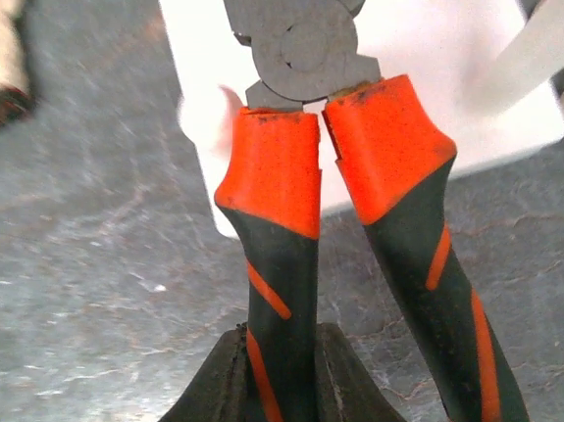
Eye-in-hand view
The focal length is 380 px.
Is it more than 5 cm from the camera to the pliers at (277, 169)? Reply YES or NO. YES
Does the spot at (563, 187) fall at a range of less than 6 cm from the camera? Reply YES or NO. NO
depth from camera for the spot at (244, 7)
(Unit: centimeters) Around 8.4 cm.
